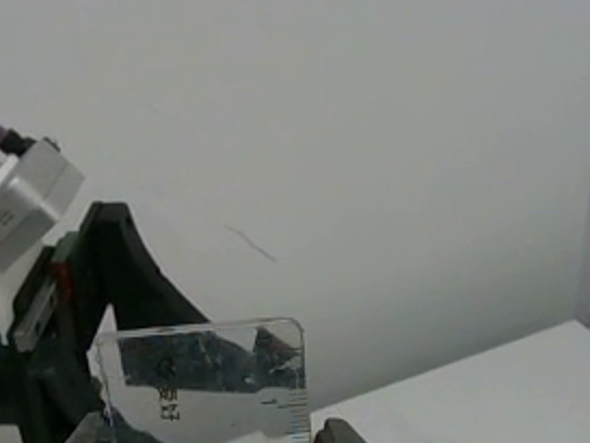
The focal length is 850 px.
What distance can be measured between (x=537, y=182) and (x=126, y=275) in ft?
2.370

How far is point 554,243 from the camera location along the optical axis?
1078 mm

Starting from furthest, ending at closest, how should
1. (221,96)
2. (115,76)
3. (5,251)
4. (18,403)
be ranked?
1. (221,96)
2. (115,76)
3. (18,403)
4. (5,251)

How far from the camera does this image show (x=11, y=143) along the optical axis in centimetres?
32.8

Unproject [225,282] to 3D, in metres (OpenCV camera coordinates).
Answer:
(-0.074, 0.065, 0.899)

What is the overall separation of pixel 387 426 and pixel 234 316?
0.201m

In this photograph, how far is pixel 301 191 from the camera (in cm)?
89.6

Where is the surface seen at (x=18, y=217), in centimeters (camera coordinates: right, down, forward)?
(-10.2, -0.2, 30.9)

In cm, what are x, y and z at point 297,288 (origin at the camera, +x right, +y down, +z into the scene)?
(0.1, 7.5, 94.2)

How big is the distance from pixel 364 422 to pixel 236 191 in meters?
0.272

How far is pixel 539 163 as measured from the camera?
3.335 feet

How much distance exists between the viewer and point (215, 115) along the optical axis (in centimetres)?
82.3

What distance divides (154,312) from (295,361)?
29.1cm

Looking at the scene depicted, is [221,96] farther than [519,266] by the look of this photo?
No

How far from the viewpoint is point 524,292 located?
1.089 meters

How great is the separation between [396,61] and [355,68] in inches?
1.83

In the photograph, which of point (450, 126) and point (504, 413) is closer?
point (504, 413)

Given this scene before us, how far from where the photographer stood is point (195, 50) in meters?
0.792

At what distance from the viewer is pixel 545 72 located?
0.970 metres

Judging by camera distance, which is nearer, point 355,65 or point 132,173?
point 132,173

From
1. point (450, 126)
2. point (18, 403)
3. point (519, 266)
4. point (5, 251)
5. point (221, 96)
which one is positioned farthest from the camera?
point (519, 266)

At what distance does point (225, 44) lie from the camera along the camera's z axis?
2.630 feet

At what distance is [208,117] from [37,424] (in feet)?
1.738
